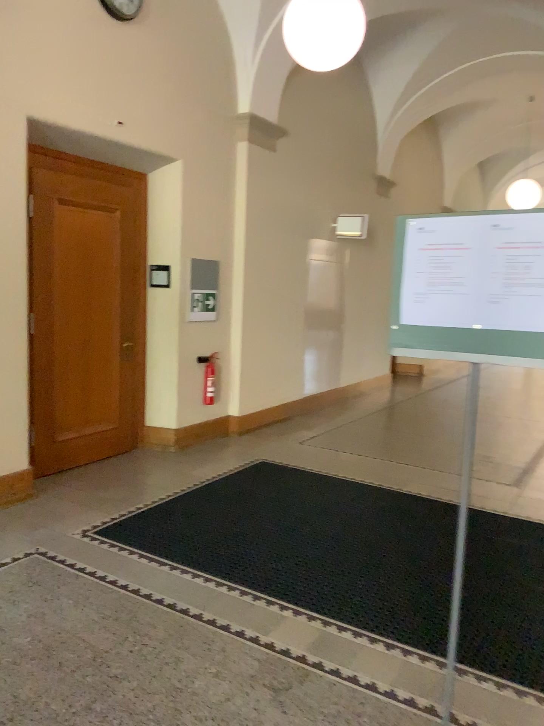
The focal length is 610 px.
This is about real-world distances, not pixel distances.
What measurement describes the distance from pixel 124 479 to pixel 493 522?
2.82 m

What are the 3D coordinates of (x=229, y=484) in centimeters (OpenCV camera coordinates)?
(-33, 103, 480)

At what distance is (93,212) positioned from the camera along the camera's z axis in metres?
4.98

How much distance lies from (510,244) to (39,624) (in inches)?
102

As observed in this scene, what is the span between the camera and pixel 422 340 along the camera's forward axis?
168 cm

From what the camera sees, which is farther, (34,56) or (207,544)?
(34,56)

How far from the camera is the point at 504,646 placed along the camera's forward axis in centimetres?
278

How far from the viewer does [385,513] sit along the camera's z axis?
4344mm

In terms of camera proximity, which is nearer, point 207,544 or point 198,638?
point 198,638

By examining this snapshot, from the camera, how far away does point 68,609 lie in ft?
9.59

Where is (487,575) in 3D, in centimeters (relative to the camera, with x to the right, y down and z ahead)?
(124, 126, 347)

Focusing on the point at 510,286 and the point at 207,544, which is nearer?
the point at 510,286

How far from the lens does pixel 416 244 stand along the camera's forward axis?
168cm

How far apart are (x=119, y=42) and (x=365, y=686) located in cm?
458

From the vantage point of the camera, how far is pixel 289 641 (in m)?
2.75

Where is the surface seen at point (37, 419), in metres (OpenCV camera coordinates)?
(-1.75, 0.48, 4.52)

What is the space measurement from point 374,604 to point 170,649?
3.51 feet

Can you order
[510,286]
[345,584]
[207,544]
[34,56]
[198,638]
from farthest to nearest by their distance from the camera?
[34,56] > [207,544] > [345,584] > [198,638] > [510,286]

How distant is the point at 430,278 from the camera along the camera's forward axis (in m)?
1.66

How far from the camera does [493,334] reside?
1.58 meters

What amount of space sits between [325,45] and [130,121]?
1.85 m

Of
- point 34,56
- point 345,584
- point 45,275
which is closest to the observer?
point 345,584

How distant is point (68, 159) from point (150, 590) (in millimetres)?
3270
